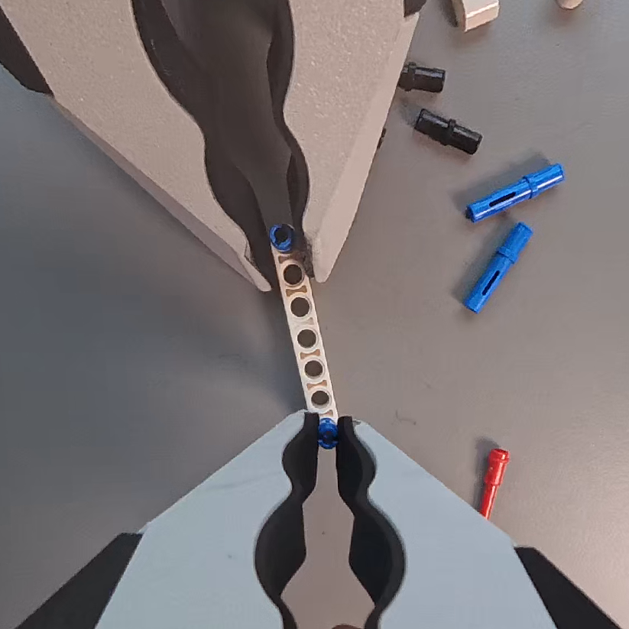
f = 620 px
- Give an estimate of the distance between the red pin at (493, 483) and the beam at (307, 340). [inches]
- Approx. 2.6 inches.
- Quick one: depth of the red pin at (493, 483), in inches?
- Approx. 6.5 inches.
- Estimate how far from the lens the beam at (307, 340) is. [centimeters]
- Approx. 16.7 centimeters.
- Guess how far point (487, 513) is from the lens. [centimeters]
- Approx. 16.6 centimeters.
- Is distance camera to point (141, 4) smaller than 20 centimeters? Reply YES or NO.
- YES.
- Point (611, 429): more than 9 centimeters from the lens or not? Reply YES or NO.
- YES.
